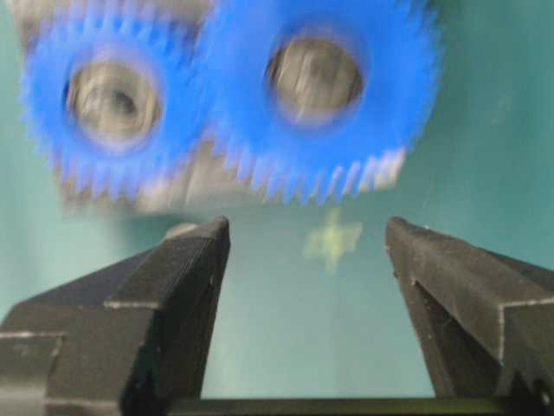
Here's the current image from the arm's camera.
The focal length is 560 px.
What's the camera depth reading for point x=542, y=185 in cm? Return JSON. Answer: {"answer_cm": 27.3}
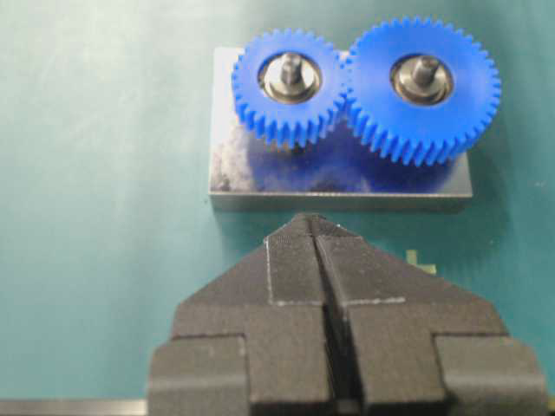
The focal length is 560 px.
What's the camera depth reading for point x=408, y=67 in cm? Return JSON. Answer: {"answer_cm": 30.0}
